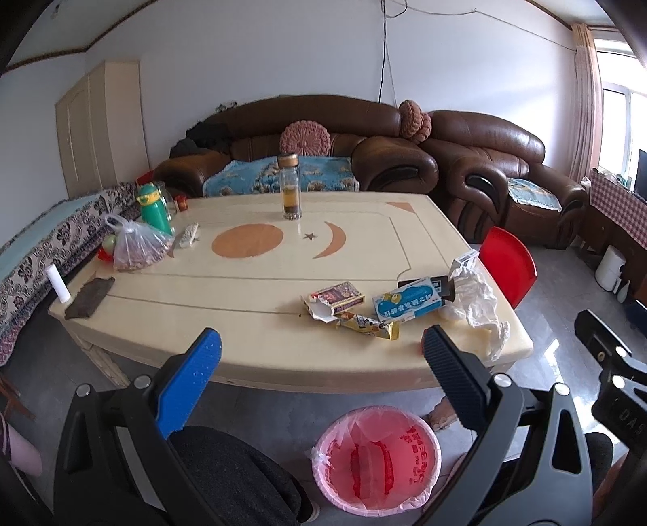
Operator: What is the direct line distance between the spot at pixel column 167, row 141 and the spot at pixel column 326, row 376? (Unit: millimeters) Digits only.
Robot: 2841
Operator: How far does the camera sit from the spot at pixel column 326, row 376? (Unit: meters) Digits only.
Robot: 0.360
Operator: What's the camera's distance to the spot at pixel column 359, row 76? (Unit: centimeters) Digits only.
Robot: 170.5
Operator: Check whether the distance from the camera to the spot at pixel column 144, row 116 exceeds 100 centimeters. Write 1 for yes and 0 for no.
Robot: 1
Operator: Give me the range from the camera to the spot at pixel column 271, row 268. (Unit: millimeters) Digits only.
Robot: 571
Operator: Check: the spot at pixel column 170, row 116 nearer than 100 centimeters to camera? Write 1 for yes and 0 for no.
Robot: 0
